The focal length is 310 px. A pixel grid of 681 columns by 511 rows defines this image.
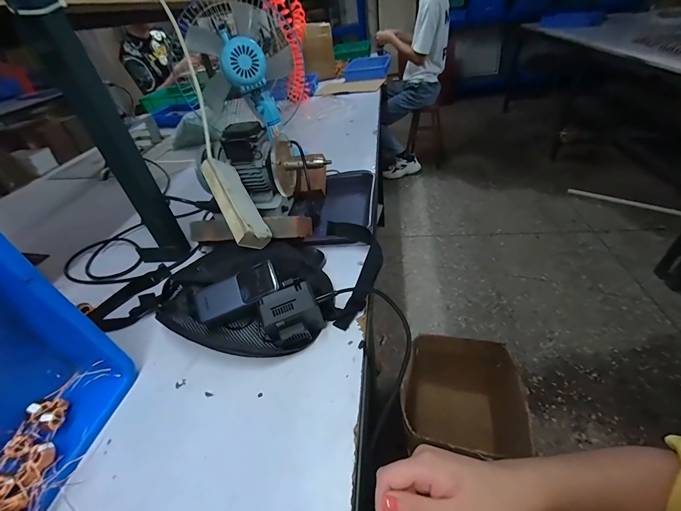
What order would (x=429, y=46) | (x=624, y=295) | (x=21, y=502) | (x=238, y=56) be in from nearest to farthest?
(x=21, y=502)
(x=238, y=56)
(x=624, y=295)
(x=429, y=46)

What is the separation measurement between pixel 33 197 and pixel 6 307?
0.902 meters

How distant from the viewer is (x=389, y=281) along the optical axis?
145.5 centimetres

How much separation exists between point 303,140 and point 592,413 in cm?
132.3

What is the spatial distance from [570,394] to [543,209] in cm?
110.4

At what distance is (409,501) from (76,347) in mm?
434

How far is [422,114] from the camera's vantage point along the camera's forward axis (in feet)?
6.762

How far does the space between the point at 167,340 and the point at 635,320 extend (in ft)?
5.078

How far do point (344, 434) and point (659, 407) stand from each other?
116.6cm

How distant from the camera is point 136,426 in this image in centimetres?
39.2

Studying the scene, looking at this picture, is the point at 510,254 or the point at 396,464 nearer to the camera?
the point at 396,464

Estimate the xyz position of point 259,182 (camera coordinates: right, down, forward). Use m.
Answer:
(-0.163, -0.147, 0.625)

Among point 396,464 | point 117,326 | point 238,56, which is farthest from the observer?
point 238,56

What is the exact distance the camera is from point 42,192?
1006 millimetres

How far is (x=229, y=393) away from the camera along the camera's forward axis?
0.410 meters

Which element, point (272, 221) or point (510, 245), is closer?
point (272, 221)

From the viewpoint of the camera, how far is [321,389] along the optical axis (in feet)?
1.302

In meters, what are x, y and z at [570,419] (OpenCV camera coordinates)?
(0.713, 0.508, 0.965)

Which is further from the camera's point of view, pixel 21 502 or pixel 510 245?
pixel 510 245

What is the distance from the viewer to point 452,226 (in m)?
1.744

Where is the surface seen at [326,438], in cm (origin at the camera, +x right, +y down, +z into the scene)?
(-1.6, 20.8, 35.3)

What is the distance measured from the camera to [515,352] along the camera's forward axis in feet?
3.713

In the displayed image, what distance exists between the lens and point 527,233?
5.342ft
